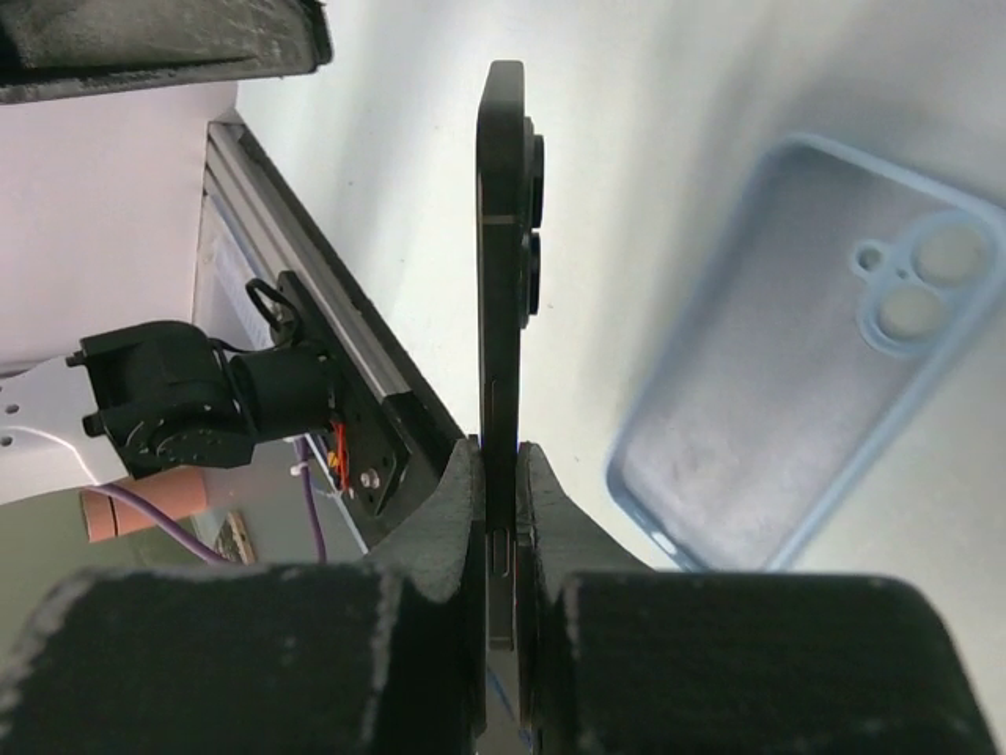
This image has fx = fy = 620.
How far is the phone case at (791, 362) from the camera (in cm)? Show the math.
Physical size ≈ 7.8 cm
Edge pixels: (687, 309), (904, 420)
Size in the image = √((904 − 687)² + (420 − 309)²) = 244 px
Depth = focal length × physical size ÷ size in the image = 620 × 7.8 ÷ 244 = 19.8 cm
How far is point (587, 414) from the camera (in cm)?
27.2
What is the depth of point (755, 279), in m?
0.20
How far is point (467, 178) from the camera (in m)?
0.31
